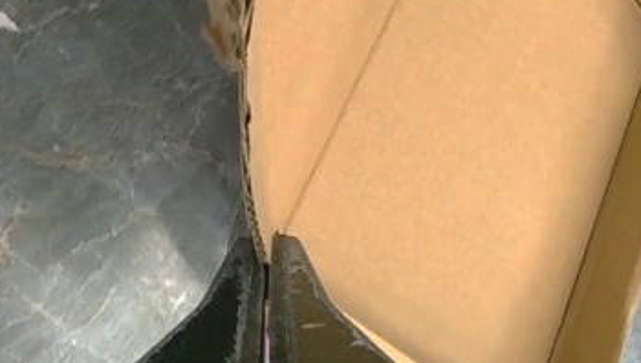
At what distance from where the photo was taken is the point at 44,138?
0.734 ft

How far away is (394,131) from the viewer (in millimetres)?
276

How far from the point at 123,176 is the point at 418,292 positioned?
0.110m

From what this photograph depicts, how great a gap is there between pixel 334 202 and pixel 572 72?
0.404ft

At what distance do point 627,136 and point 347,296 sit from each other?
14.7cm

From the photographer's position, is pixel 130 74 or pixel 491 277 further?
pixel 491 277

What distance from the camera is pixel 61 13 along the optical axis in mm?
226

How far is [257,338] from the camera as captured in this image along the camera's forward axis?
9.6cm

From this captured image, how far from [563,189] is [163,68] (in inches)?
6.53

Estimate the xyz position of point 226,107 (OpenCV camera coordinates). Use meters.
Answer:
(-0.031, -0.024, 0.254)

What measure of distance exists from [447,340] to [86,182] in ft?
0.456

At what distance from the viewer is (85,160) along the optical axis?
0.754 ft

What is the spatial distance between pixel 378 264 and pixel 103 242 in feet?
0.304

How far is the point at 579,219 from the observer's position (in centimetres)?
32.0

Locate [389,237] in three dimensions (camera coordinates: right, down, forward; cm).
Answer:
(2.3, 1.9, 27.4)

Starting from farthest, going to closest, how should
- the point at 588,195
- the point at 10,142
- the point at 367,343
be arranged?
the point at 588,195
the point at 10,142
the point at 367,343

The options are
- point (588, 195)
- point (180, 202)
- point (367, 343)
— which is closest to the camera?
point (367, 343)

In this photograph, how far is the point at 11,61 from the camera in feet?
0.719

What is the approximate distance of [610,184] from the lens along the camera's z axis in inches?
12.86

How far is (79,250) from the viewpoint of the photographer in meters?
0.229

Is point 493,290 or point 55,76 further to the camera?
point 493,290

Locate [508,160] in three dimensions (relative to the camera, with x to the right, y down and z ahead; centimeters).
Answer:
(7.0, -0.8, 30.3)

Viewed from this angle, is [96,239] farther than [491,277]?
No
